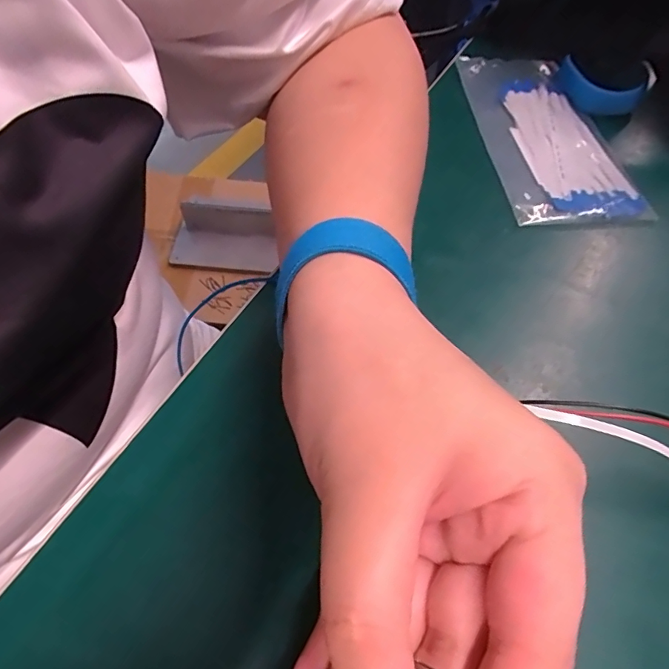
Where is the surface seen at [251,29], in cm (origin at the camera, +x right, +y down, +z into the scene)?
(-3.7, -13.5, 21.5)

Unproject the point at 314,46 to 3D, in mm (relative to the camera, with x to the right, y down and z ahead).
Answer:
(-10, -141, 237)

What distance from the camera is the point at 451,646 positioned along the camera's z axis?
11.1cm

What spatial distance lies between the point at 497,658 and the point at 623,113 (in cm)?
34.9

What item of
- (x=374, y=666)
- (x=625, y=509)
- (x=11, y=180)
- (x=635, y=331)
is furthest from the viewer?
(x=635, y=331)

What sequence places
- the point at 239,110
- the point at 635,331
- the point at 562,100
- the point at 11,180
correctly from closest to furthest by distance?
the point at 11,180, the point at 635,331, the point at 239,110, the point at 562,100

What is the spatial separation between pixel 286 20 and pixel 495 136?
15.2cm

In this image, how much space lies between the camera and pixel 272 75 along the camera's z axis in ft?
0.793

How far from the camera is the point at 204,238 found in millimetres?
743

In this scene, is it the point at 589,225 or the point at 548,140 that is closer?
the point at 589,225

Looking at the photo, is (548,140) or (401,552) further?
(548,140)

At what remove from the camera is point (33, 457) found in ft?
0.698

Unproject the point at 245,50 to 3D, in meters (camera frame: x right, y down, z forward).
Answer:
(-0.041, -0.131, 0.223)

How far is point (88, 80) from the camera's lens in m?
0.162

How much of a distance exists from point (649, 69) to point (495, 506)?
0.332 m

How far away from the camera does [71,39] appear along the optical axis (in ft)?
0.504

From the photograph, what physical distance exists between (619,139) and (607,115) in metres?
0.022

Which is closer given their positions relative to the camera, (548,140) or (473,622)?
(473,622)

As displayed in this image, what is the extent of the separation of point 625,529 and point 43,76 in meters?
0.264

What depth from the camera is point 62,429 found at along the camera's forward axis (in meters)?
0.222

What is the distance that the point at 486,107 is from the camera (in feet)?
1.098

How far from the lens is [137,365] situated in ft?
0.865
